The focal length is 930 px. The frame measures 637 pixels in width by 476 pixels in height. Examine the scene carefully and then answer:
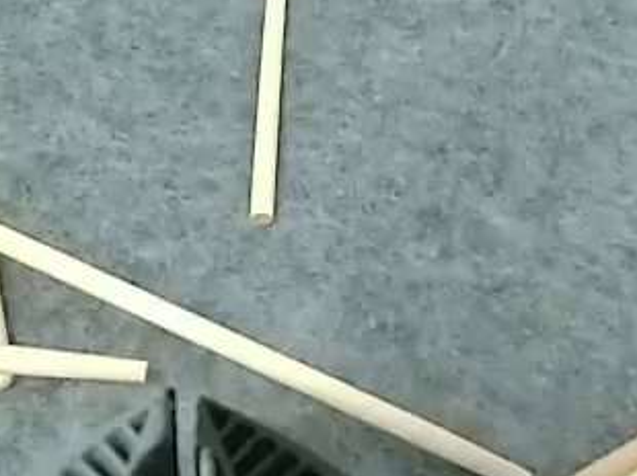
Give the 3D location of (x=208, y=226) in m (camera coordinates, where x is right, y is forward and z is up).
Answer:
(-0.026, 0.216, 0.003)

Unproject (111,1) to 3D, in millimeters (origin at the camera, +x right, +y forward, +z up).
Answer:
(-55, 248, 63)

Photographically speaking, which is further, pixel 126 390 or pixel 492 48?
pixel 492 48

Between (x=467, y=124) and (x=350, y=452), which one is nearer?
(x=350, y=452)

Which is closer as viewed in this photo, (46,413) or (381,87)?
(46,413)

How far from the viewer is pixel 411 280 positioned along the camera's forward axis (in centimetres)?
21.9

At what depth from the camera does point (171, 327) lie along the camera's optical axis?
0.199 meters

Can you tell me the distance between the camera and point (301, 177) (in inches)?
8.99

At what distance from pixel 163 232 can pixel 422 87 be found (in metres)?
0.084

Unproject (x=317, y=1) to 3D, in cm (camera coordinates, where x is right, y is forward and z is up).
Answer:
(0.0, 26.2, 6.6)

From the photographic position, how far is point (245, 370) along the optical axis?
0.198 metres

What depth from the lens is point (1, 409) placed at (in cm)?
18.4

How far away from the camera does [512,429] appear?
0.664 feet

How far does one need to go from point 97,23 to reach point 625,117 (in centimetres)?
14.4

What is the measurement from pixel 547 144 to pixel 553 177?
1.1 cm

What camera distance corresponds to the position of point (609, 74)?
267mm

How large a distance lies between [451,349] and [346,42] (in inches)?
3.69

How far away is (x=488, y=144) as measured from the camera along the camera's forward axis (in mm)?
245

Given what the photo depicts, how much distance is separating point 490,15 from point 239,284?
4.66 inches

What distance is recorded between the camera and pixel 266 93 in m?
0.239

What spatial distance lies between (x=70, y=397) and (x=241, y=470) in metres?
0.086
